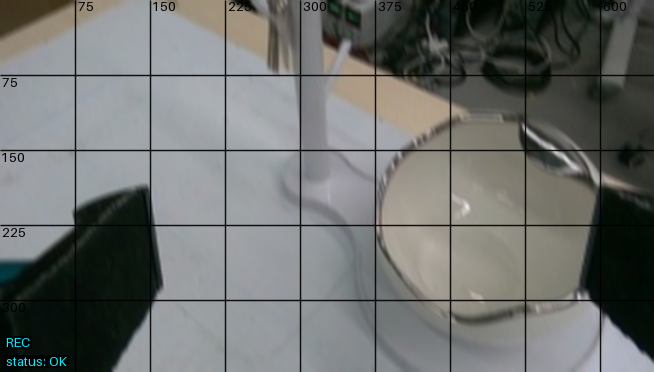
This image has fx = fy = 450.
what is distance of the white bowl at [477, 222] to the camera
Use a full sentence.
Looking through the camera, the white bowl at [477, 222] is about 31.4 centimetres away.

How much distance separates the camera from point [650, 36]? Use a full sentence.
From the viewpoint of this photo, point [650, 36] is 158.5 centimetres away.

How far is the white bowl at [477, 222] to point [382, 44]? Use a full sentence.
Measured in 3D, the distance from the white bowl at [477, 222] to point [382, 44] is 138.4 centimetres.

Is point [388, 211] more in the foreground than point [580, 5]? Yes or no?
Yes

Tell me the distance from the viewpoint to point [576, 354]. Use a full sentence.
The estimated depth of point [576, 354] from the camera is 27.5 centimetres.

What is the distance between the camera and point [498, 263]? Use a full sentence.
The camera sees point [498, 263] at a depth of 30.6 centimetres.

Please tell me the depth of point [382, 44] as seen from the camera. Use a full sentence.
Point [382, 44] appears at a camera distance of 159.1 centimetres.

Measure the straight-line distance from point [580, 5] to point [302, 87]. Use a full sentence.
Taking depth into account, point [580, 5] and point [302, 87] are 178.4 centimetres apart.

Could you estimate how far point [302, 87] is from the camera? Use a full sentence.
Looking through the camera, point [302, 87] is about 29.5 centimetres away.

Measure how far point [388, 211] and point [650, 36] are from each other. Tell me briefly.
Straight-line distance, point [388, 211] to point [650, 36]: 179.5 centimetres.

